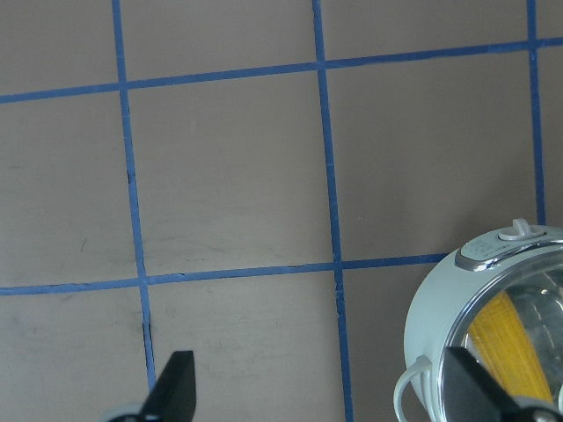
By my estimate, point (280, 36) is 19 inches from the camera.
Along the camera's viewing axis, point (234, 331) is 20 inches out.
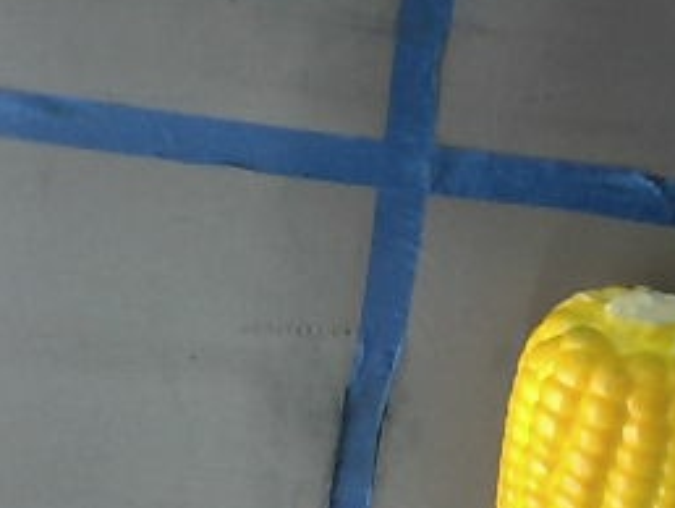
By my estimate, point (260, 341) is 10 inches from the camera.
Along the camera's viewing axis, point (584, 43) is 9 inches out.
